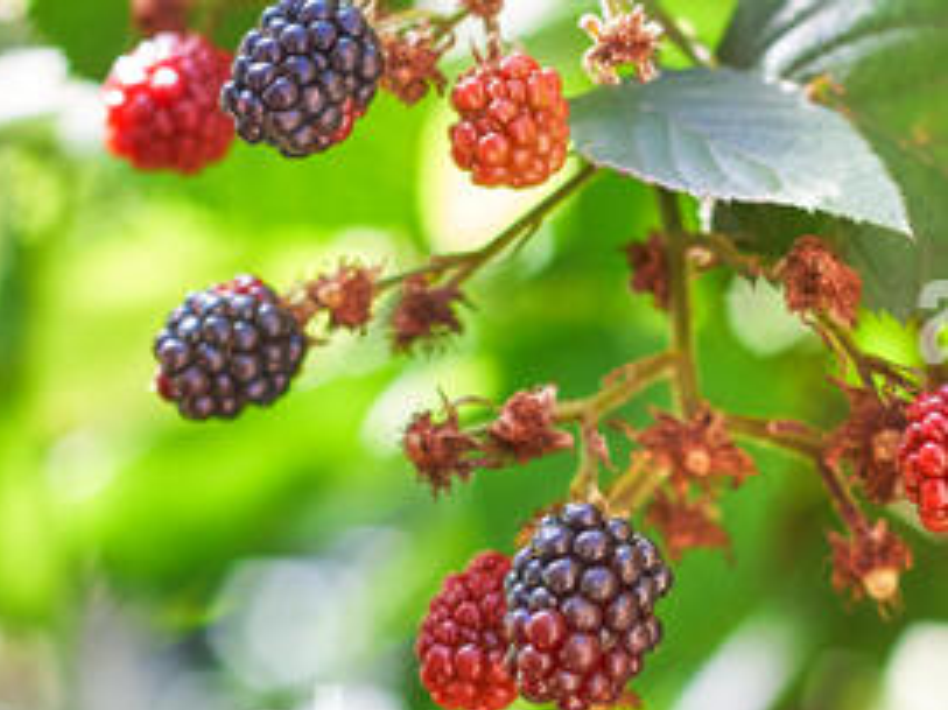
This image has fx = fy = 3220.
> Let's figure out how wide the dried flower bud seen at column 697, row 452 is.
1.3 cm
> How much is the distance from the green leaf seen at column 739, row 145 to the dried flower bud seen at column 697, row 452?
3.5 cm
